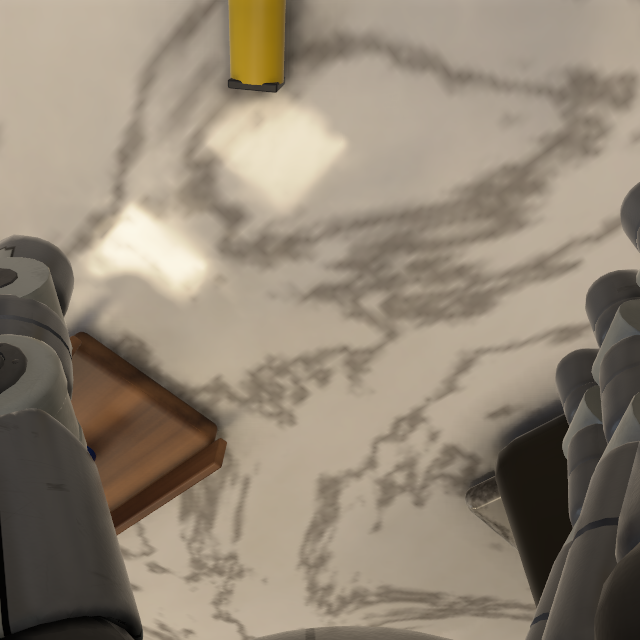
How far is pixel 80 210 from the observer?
0.997ft

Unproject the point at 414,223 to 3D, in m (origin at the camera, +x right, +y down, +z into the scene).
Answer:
(0.057, -0.058, 0.304)

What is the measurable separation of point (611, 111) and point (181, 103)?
0.227 m

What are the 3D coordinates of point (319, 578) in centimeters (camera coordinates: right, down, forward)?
(-0.1, 27.1, 53.1)

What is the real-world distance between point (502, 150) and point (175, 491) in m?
0.323

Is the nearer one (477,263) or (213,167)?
(213,167)

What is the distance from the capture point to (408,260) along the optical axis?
31.8 cm

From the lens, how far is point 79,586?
0.220 feet

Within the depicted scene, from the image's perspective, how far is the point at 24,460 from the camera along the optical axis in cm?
8.1

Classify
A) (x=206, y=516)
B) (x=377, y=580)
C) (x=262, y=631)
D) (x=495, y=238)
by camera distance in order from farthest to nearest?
(x=262, y=631), (x=377, y=580), (x=206, y=516), (x=495, y=238)

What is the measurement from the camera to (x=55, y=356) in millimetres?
103

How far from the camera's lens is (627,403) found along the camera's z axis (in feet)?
0.362

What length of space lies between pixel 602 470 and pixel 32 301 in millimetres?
132

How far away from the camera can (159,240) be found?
314 mm

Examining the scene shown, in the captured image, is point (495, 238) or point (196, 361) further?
point (196, 361)

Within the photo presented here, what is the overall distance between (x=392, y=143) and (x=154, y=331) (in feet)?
0.664

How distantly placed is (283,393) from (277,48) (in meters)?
0.235

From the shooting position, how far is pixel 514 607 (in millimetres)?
555

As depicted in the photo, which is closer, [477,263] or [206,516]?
[477,263]

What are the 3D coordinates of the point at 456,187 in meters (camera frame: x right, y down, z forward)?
(0.078, -0.076, 0.291)

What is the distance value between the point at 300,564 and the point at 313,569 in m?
0.016

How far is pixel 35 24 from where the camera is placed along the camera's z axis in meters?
0.249

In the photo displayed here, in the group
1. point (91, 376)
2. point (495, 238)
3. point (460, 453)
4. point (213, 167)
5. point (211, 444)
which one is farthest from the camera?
point (460, 453)
